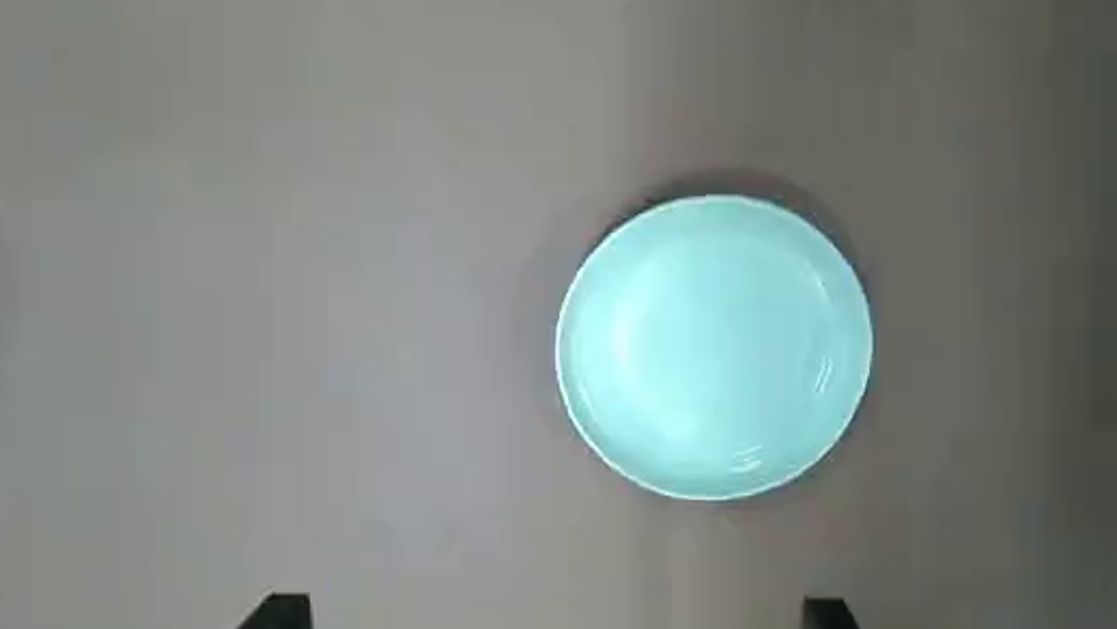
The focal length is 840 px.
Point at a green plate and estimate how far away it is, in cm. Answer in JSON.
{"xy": [715, 322], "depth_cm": 54.2}
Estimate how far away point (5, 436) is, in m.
0.561
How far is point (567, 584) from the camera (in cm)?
58.9
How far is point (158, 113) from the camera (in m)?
0.509
